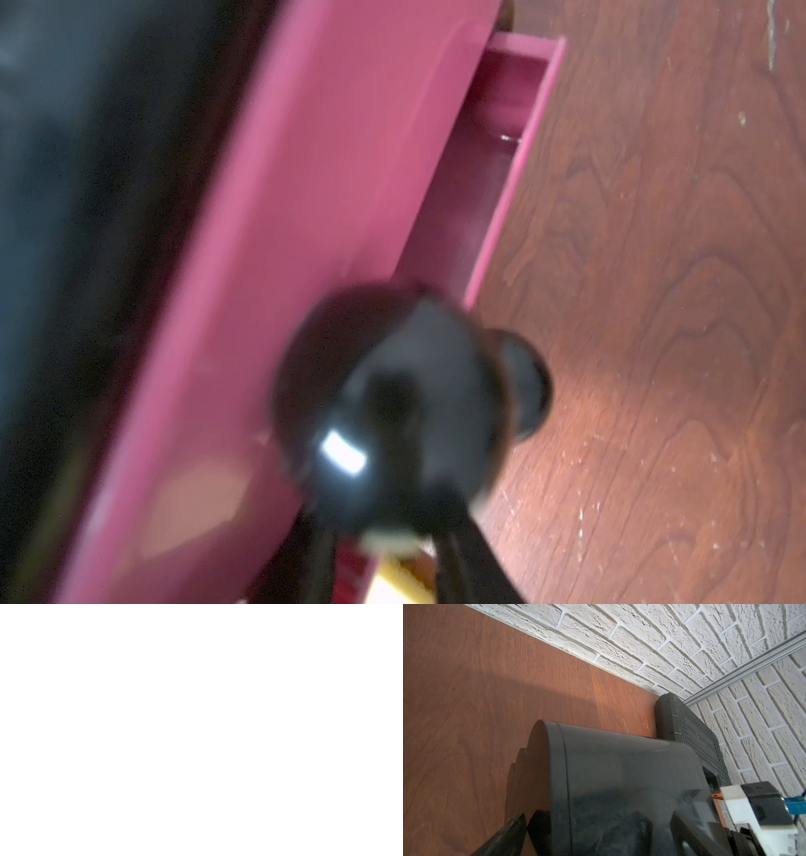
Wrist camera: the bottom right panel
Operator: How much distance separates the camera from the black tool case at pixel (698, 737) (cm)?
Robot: That's 53.9 centimeters.
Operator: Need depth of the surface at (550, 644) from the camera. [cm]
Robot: Looks like 39.4 centimeters.
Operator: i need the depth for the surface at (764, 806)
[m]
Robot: I'd estimate 0.161 meters.
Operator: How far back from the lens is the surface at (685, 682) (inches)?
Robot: About 26.0 inches from the camera.
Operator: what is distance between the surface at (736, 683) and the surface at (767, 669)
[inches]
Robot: 3.7 inches
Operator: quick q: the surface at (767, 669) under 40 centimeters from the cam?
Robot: no
